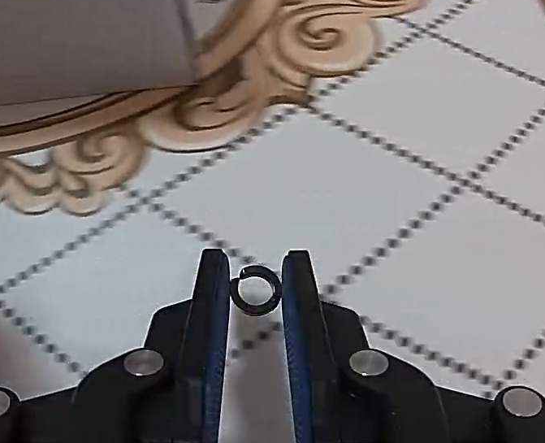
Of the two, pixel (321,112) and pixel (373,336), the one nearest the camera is pixel (373,336).
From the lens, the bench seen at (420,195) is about 16.1 cm away.
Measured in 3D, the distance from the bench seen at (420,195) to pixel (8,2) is 14.5 cm.
